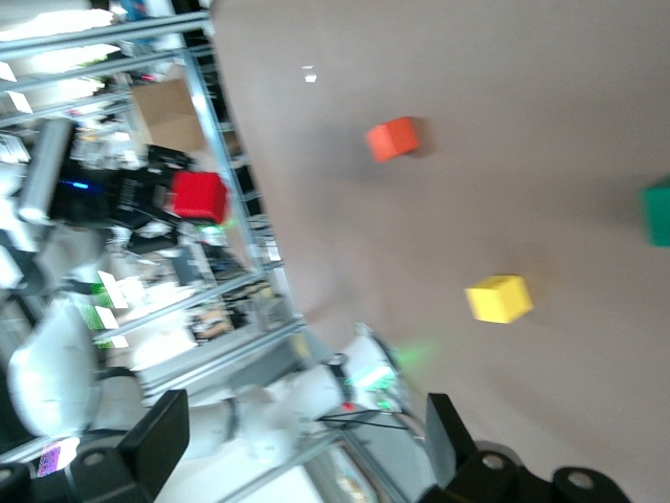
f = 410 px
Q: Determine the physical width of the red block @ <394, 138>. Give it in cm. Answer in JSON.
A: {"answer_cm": 5.1}
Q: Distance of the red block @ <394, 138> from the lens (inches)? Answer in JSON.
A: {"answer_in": 23.8}
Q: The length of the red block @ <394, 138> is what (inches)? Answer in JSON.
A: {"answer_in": 2.8}
